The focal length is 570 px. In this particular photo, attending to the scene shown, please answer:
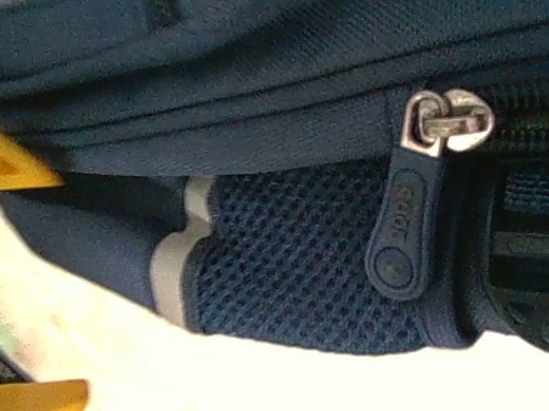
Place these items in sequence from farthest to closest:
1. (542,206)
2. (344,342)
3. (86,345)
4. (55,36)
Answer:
(86,345), (55,36), (344,342), (542,206)

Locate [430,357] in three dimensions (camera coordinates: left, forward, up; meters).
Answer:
(-0.046, 0.161, -0.045)

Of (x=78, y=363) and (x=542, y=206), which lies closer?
(x=542, y=206)

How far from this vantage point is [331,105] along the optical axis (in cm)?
11.2

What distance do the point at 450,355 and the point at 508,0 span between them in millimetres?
105

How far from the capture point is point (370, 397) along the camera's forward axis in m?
0.180

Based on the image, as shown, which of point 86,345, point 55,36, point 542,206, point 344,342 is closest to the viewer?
point 542,206

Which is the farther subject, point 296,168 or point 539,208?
point 296,168

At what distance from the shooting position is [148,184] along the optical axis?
0.166 metres

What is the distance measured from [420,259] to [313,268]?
0.031 m

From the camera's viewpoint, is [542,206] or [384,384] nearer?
[542,206]

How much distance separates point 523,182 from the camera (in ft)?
0.319

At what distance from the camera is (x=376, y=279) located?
11.2 centimetres

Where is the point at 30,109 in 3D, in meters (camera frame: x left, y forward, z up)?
(0.068, 0.166, 0.027)

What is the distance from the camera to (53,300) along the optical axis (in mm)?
317

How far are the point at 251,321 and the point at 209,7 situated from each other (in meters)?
0.070

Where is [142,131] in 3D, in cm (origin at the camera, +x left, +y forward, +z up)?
(3.2, 14.5, 1.8)

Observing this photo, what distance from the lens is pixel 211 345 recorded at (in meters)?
0.231

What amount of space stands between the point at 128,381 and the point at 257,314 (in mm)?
176

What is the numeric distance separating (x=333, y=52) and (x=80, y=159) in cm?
8.7

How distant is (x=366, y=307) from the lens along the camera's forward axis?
4.67 inches

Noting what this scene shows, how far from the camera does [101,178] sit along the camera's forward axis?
17.5 centimetres

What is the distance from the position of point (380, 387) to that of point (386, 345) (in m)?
0.067
